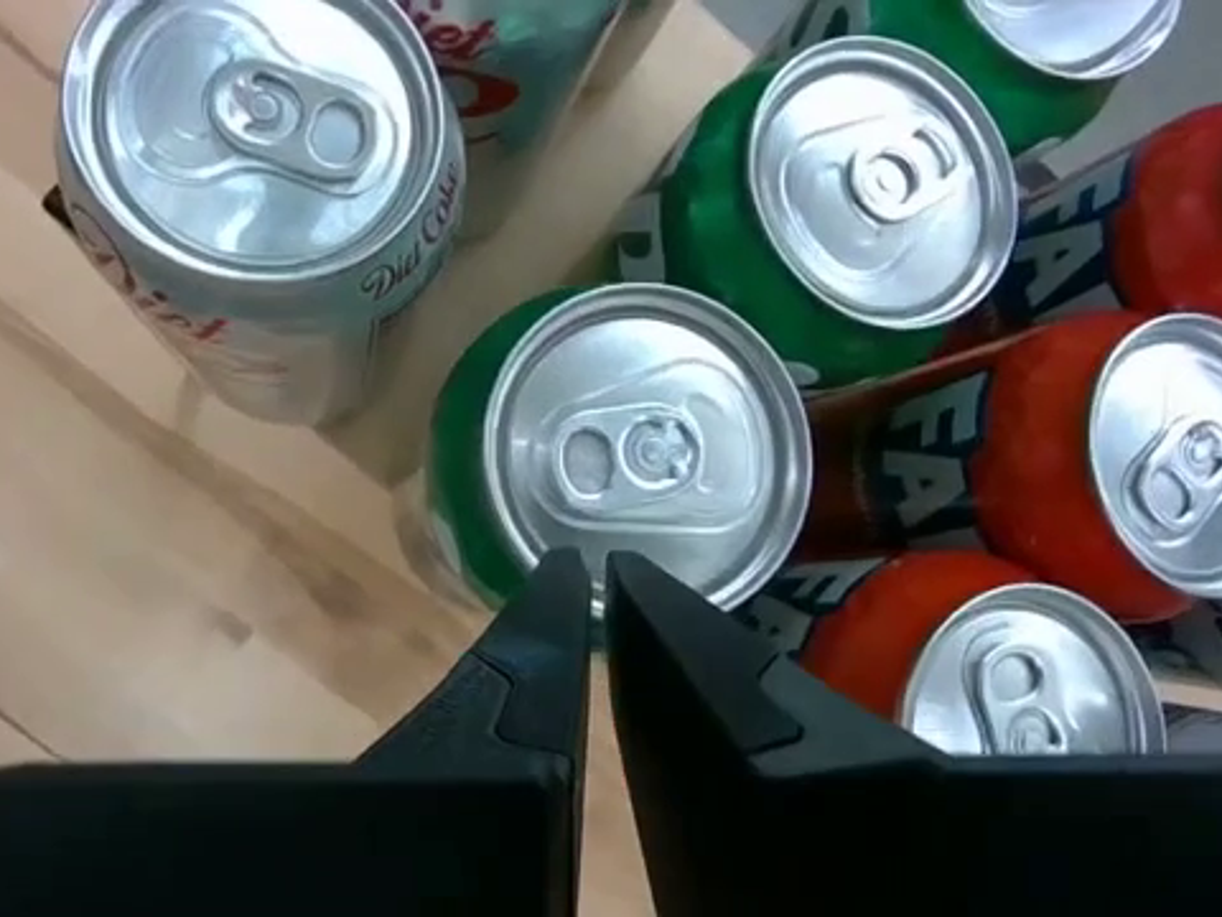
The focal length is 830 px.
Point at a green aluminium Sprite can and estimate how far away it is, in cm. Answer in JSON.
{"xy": [826, 205], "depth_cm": 14.3}
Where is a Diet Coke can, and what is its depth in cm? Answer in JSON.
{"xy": [515, 47], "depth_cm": 15.2}
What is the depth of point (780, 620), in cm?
17.4
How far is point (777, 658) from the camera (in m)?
0.07
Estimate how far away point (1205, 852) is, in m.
0.04
